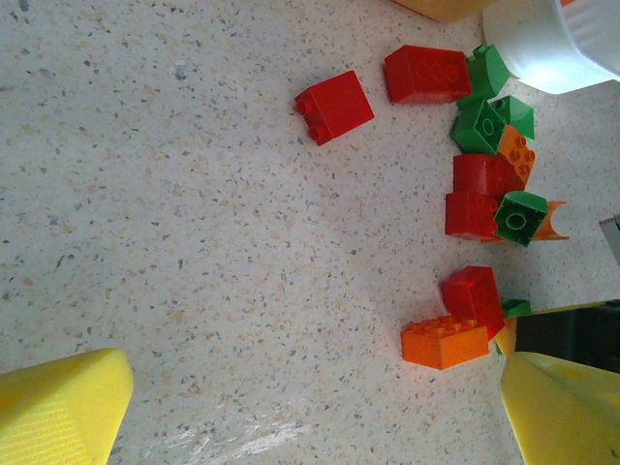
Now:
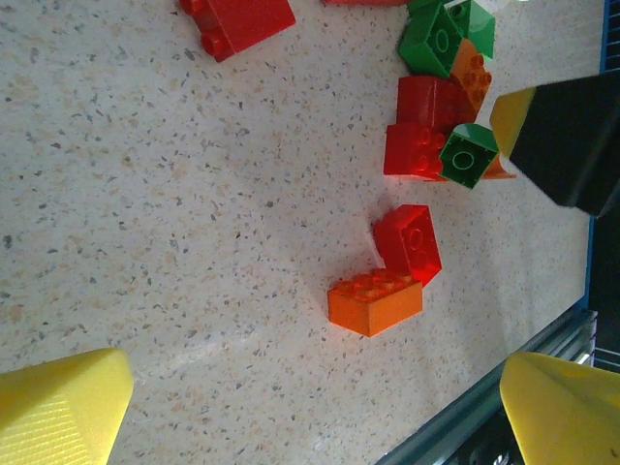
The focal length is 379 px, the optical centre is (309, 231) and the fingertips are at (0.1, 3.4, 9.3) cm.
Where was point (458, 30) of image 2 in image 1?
[501, 118]
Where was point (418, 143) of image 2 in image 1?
[473, 207]
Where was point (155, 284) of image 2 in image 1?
[269, 307]
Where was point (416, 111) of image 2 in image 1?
[470, 182]
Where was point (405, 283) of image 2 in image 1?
[471, 326]
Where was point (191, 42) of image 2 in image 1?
[301, 132]
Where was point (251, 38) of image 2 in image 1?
[343, 128]
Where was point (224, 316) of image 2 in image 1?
[317, 341]
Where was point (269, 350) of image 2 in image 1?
[352, 378]
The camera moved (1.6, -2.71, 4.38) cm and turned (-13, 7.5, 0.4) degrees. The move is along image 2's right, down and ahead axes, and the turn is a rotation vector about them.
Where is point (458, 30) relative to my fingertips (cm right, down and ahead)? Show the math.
In image 1: (501, 118)
Lens distortion: small
Corrected for the turn = (501, 118) rotated by (13, -7.5, -0.4) degrees = (456, 24)
Parallax in y = 24 − 30 = -6 px, too small to triangulate
Depth by eye ≈ 23.8 cm
Right of the camera ≈ 9.5 cm
Down from the camera ≈ -12.8 cm
From the fingertips = (right, down, depth) − fingertips = (9.5, -12.8, 23.8) − (0.1, 3.4, 9.3) = (9.4, -16.2, 14.5) cm
Would the fingertips close on that exact spot? no
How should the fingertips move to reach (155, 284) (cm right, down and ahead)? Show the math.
In image 1: (269, 307)
Lens distortion: small
Corrected for the turn = (269, 307) rotated by (13, -7.5, -0.4) degrees = (219, 221)
Parallax in x = 219 − 155 = 64 px
Pixels from centre = 219 − 309 = -90 px
Depth = (focal length × move right − pixels from centre × move ahead) / parallax = (379 × 1.6 − (-90) × 4.38) / 64 = (606.4 − (-394.2)) / 64 = 1000.6 / 64 = 15.6 cm
Right of the camera = (x − centre x) × depth / focal length = (155 − 309) × 15.6 / 379 = -6.3 cm
Down from the camera = (y − centre y) × depth / focal length = (284 − 231) × 15.6 / 379 = 2.2 cm
From the fingertips = (right, down, depth) − fingertips = (-6.3, 2.2, 15.6) − (0.1, 3.4, 9.3) = (-6.4, -1.2, 6.3) cm
Would the fingertips close on that exact spot? no
